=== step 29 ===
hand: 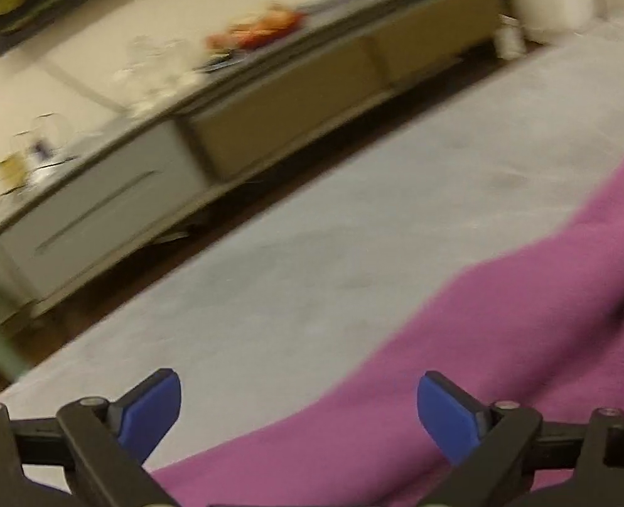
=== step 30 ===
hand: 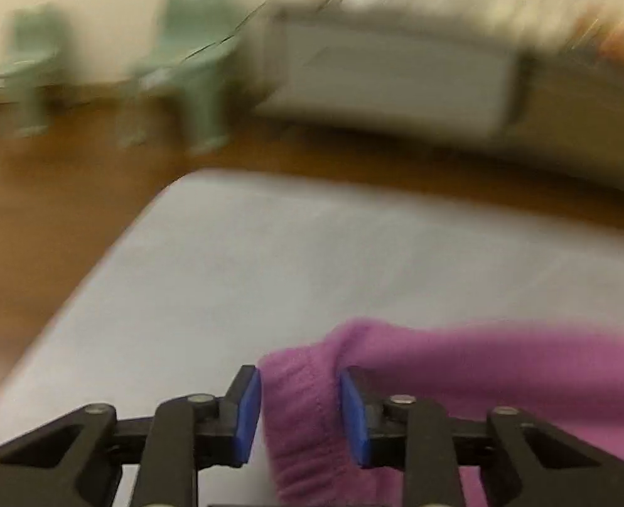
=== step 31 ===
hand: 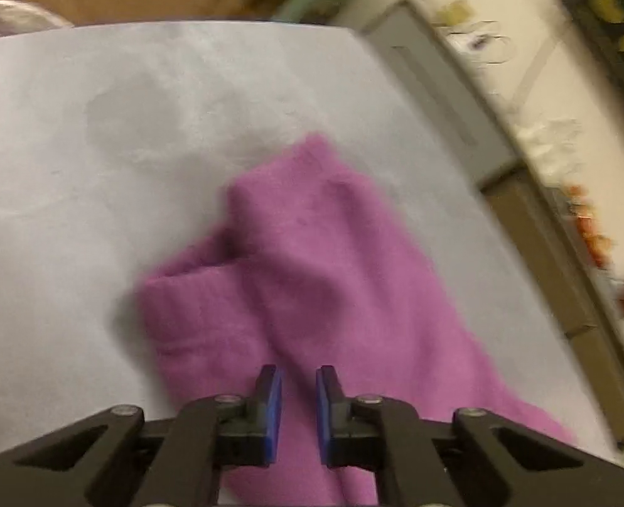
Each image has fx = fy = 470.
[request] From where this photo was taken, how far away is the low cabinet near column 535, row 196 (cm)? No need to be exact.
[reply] 124
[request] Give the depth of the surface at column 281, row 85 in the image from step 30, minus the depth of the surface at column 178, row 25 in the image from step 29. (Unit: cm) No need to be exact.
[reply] -17
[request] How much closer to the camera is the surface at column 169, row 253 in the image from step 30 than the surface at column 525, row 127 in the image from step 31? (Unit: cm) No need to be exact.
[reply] 105
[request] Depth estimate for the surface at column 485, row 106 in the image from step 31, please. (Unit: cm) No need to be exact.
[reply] 121
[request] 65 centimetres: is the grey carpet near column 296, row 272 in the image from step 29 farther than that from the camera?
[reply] no
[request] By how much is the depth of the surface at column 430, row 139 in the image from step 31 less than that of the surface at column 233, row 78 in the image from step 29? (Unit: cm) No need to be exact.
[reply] 60
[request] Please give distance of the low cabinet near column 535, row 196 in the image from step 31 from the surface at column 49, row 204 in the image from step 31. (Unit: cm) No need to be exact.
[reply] 132
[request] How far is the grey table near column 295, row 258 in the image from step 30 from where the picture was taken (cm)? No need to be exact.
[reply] 25
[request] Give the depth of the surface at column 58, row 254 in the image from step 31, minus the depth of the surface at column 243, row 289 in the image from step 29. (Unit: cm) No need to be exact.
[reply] -15
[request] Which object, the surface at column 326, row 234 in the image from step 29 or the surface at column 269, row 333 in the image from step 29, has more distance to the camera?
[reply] surface at column 326, row 234 in the image from step 29
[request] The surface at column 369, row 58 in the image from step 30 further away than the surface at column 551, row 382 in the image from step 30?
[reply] yes
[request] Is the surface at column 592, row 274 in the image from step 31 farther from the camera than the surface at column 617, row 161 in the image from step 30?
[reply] yes
